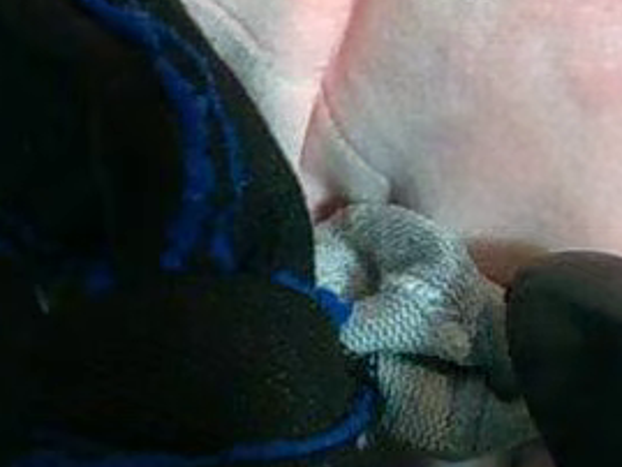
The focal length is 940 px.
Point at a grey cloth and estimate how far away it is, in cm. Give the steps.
Pixel: (424, 320)
Edges: (375, 203), (480, 455)
Size in the image = √((480 - 375)² + (455 - 203)²) = 273 px
Actual size ≈ 3.1 cm
Depth = focal length × actual size / size in the image = 940 × 3.1 / 273 = 10.7 cm
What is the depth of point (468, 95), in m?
0.103
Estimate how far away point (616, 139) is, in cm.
10.1
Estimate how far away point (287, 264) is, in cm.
9.6
